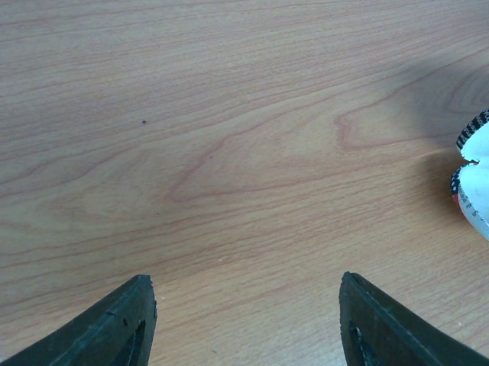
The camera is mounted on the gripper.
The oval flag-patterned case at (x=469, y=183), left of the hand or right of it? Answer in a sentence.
Compared with the jaws, the oval flag-patterned case at (x=469, y=183) is off to the right.

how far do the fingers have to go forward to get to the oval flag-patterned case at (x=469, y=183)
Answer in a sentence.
For the fingertips to be even with the oval flag-patterned case at (x=469, y=183), the arm must advance 8.6 cm.

